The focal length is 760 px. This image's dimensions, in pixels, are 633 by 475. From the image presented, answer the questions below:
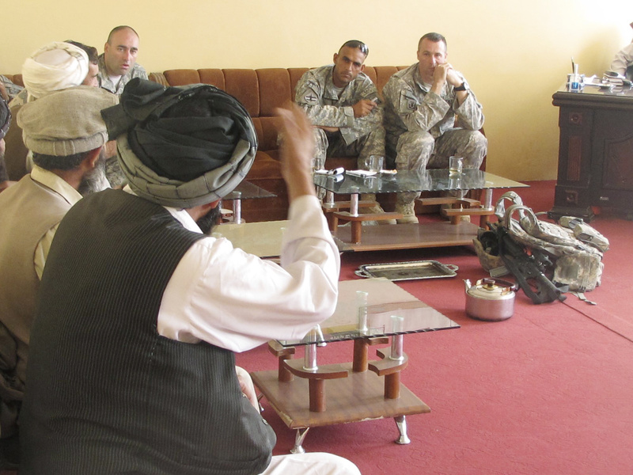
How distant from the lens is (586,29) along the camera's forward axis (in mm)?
6574

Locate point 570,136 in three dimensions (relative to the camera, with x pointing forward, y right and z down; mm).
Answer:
(5152, 1735, -688)

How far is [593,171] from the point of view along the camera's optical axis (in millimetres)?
5141

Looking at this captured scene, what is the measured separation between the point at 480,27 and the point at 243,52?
2.03m

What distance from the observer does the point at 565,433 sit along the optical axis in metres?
2.45

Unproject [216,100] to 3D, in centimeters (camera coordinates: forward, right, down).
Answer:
(127, -17, -23)

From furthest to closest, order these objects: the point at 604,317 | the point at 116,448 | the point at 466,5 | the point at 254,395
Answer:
the point at 466,5
the point at 604,317
the point at 254,395
the point at 116,448

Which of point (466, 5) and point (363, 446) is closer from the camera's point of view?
point (363, 446)

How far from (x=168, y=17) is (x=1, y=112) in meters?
3.34

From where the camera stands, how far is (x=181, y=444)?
119 centimetres

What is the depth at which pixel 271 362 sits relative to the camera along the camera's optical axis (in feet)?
9.61

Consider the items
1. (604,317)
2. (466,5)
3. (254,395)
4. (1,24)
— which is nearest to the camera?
(254,395)

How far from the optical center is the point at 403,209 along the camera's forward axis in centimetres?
486

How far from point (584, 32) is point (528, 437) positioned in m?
5.08

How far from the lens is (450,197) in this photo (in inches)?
186

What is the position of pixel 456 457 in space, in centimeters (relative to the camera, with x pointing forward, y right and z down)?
(230, 42, 67)

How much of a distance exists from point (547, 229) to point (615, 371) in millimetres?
1054

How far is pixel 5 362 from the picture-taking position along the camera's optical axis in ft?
5.27

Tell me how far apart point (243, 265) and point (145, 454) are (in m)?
0.33

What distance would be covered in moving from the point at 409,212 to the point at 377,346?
1.93 m

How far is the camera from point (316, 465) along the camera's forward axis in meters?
1.42

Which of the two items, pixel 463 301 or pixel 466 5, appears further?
pixel 466 5

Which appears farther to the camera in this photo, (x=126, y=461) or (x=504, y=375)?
(x=504, y=375)
